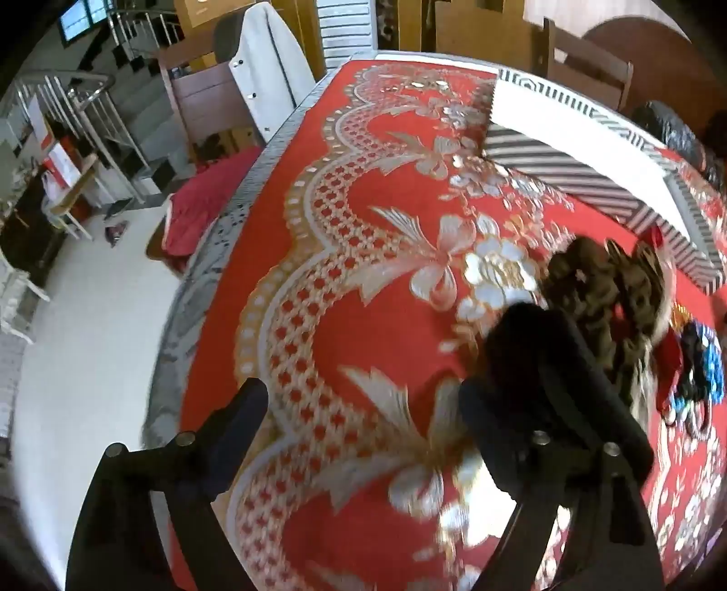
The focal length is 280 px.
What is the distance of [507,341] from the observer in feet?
0.300

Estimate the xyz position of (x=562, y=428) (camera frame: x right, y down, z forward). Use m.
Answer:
(0.064, 0.039, 0.066)

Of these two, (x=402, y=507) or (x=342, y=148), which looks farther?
(x=342, y=148)

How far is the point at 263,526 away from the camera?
9.5 cm

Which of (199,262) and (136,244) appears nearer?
(199,262)

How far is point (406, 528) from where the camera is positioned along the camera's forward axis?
9.3 cm

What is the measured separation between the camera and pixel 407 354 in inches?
5.05

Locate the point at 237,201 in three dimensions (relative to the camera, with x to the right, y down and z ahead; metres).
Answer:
(-0.096, -0.079, 0.186)

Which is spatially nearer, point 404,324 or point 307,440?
point 307,440

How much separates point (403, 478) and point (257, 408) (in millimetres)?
68

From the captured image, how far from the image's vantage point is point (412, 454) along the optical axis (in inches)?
4.27

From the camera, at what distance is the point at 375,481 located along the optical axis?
0.341 feet

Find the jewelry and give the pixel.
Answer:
(692, 363)

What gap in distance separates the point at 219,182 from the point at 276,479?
823 millimetres

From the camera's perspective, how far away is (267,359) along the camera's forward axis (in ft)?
0.430

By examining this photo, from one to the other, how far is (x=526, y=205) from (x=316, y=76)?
1.039 meters

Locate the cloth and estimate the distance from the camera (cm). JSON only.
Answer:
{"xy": [346, 255], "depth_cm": 15.4}

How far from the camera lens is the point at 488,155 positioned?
0.184 meters

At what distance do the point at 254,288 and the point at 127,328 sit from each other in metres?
1.313
